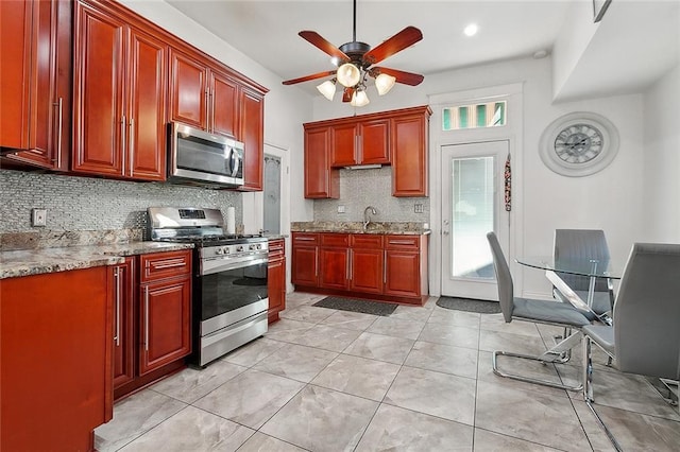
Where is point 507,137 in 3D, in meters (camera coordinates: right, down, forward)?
(2.12, -1.12, 4.03)

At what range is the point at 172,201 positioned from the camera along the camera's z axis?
2.86 metres

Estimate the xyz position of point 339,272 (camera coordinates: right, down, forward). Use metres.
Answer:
(-0.01, 0.63, 4.32)

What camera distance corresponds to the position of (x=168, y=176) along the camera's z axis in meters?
2.50

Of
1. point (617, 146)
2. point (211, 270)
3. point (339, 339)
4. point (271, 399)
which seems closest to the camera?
point (271, 399)

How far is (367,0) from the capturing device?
281 centimetres

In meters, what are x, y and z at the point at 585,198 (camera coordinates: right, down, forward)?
(2.86, -0.32, 3.70)

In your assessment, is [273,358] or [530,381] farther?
[273,358]

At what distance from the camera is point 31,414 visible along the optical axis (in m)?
1.23

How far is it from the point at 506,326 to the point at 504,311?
119cm

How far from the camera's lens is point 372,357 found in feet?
8.19

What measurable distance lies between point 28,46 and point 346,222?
12.7 ft

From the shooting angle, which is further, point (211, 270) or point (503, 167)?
point (503, 167)

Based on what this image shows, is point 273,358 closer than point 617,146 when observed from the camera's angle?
Yes

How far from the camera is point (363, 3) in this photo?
9.37ft

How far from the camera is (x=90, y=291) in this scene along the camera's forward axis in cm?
142

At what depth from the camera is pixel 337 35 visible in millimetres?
3398

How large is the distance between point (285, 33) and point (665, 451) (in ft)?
13.7

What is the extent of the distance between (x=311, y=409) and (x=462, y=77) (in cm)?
427

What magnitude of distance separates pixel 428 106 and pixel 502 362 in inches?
126

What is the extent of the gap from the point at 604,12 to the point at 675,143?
1.64 m

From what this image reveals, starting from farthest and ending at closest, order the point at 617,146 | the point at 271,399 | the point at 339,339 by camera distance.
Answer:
the point at 617,146 > the point at 339,339 > the point at 271,399

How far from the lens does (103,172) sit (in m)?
2.08
